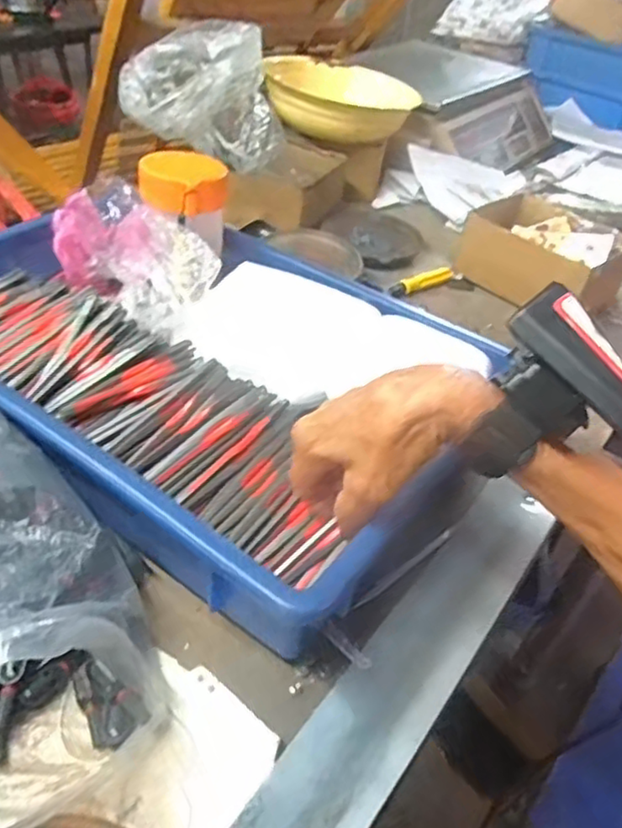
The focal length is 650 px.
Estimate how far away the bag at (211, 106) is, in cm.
69.6
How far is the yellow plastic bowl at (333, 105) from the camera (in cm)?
81.9
